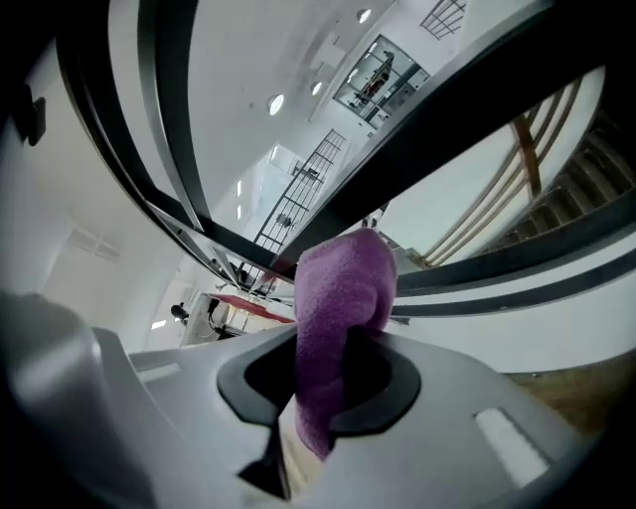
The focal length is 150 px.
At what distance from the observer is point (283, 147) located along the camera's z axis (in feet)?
14.65

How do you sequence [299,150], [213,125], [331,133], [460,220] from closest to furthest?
1. [460,220]
2. [213,125]
3. [299,150]
4. [331,133]

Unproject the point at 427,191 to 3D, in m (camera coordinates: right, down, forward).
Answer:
(1.211, -0.665, 1.461)

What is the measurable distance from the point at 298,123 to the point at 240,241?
6.78 meters

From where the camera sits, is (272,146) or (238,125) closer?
(238,125)

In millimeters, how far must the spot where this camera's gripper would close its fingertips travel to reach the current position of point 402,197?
1998

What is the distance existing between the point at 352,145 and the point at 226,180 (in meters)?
5.56

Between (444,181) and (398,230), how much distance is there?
3.294ft

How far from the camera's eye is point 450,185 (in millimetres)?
1262

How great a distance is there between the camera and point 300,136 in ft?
16.22

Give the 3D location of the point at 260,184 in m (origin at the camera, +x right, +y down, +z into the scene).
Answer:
(-2.844, -2.949, 6.245)

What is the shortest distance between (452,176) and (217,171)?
13.819ft

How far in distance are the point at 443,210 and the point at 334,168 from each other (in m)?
4.17

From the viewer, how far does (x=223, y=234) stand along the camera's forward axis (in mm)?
288

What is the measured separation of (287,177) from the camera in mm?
5551

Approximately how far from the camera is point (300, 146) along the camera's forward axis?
189.07 inches

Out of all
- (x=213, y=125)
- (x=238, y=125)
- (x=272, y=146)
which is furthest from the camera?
(x=272, y=146)

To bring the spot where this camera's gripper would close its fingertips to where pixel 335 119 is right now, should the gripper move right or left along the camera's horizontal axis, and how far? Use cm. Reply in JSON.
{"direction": "right", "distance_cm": 56.1}

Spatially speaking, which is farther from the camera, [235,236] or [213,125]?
[213,125]

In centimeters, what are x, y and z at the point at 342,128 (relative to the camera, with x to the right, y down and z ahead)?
(88.2, -549.4, 573.4)

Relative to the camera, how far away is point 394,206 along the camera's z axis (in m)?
1.84

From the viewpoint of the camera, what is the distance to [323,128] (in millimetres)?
5699

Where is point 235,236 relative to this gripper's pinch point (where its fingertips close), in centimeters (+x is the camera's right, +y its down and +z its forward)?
(-18.5, -8.1, 19.1)

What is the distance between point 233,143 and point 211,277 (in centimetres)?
549.1

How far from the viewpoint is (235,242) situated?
294mm

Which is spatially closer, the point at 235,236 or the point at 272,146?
the point at 235,236
